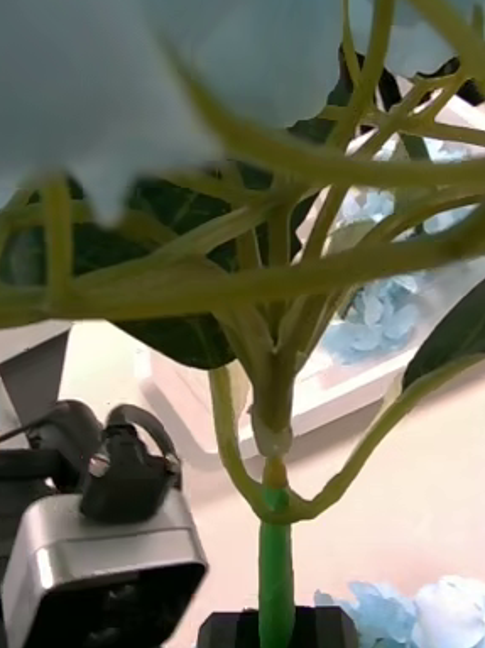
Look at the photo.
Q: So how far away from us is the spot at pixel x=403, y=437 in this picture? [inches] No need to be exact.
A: The depth is 20 inches.
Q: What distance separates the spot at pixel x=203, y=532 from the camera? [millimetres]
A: Somewhere near 544 millimetres.
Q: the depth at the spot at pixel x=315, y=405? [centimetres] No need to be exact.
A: The camera is 53 centimetres from the spot at pixel x=315, y=405.
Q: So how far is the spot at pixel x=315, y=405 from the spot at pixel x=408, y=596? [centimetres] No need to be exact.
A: Around 16 centimetres.
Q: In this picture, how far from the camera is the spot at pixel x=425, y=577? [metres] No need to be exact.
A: That's 0.43 metres.
